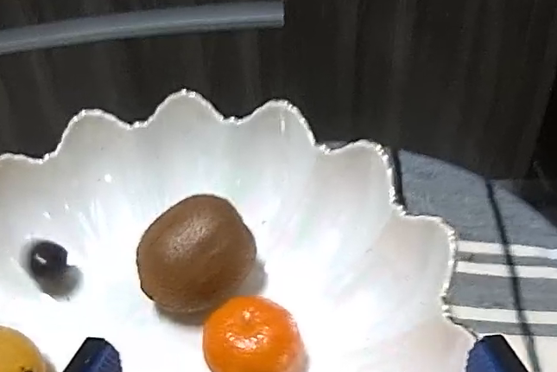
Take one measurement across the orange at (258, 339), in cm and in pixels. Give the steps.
Actual size ≈ 4.5 cm
Opposite edges: (205, 356), (296, 328)
Apparent size = sqrt((296 - 205)^2 + (356 - 328)^2) = 95 px
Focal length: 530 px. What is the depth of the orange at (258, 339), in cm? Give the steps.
Distance from the camera = focal length * actual size / apparent size = 530 * 4.5 / 95 = 25.1 cm
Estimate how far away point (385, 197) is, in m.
0.27
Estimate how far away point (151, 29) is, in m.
0.70
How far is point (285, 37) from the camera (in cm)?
72.0
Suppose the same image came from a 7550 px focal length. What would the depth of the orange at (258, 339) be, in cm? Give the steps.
Distance from the camera = focal length * actual size / apparent size = 7550 * 4.5 / 95 = 357.6 cm
